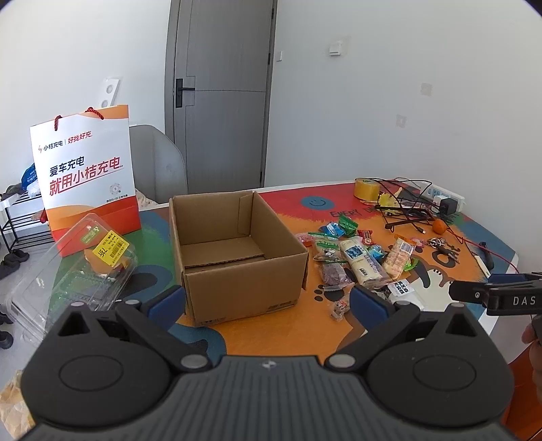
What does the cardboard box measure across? 15.9 centimetres.
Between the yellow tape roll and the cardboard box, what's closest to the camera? The cardboard box.
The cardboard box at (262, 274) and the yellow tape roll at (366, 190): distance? 53.9 centimetres.
